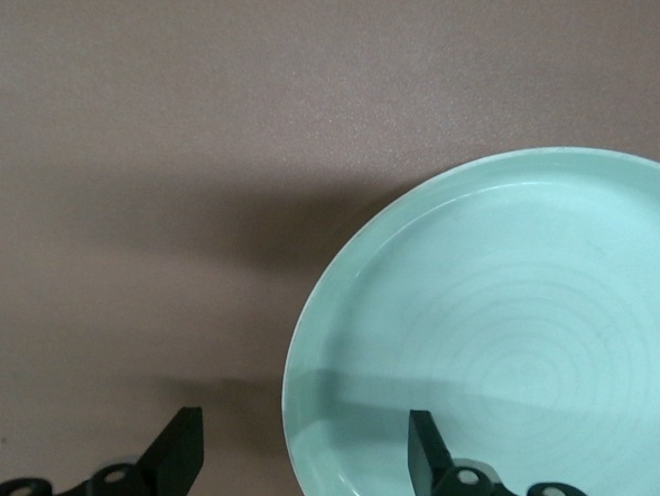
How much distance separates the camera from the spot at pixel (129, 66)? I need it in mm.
154 millimetres
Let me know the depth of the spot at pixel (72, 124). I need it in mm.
158 millimetres
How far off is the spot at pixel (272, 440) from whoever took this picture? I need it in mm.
180 millimetres
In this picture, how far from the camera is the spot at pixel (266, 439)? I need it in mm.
180 millimetres
